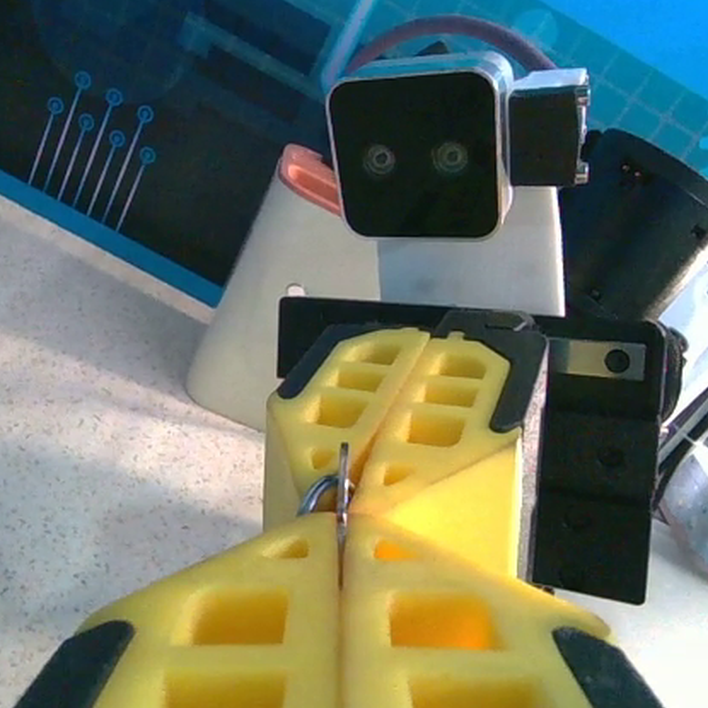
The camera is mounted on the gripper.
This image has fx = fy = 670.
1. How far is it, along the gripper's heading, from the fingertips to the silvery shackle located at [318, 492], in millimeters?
14
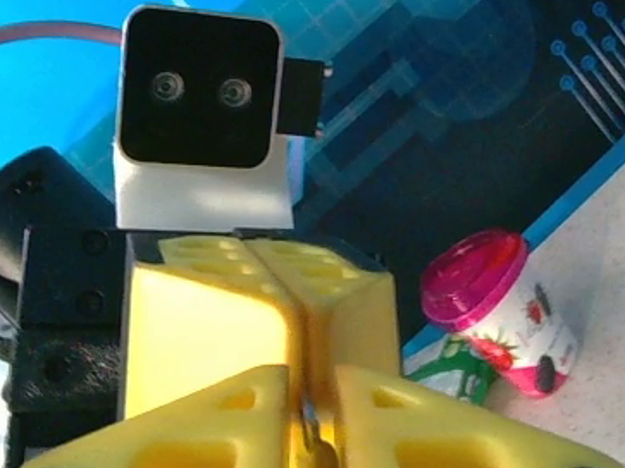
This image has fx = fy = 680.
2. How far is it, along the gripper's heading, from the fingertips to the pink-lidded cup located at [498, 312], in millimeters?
316
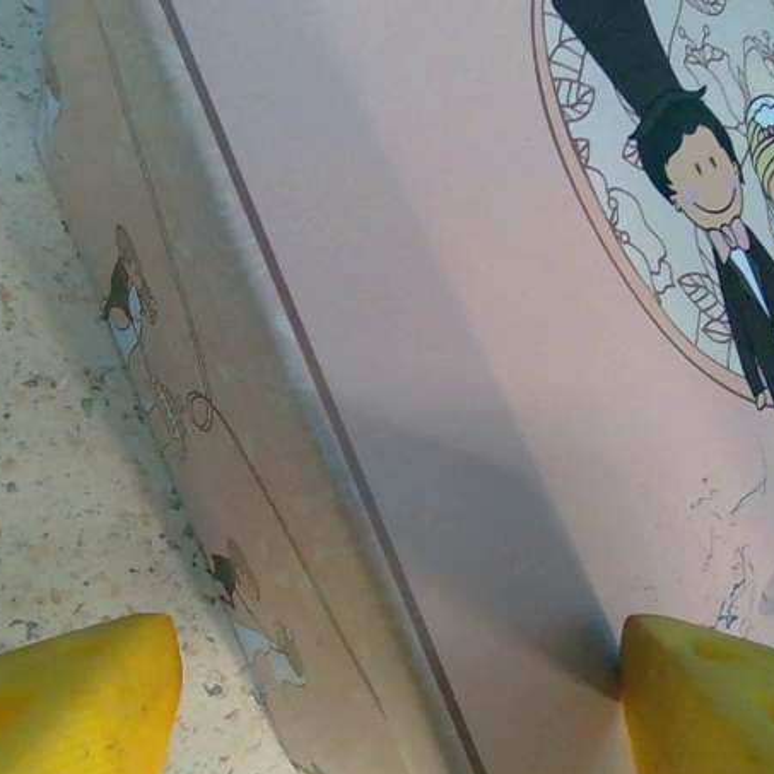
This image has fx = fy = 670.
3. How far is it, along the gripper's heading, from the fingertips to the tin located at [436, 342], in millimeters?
17
